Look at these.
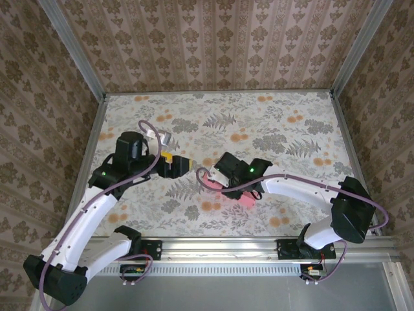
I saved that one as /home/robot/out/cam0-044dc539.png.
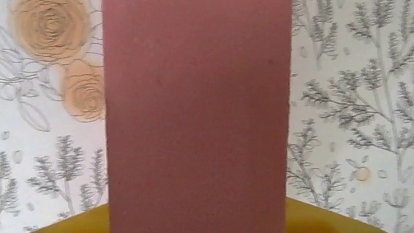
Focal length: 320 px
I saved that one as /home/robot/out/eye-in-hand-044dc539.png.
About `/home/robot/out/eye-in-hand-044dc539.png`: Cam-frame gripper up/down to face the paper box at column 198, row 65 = up
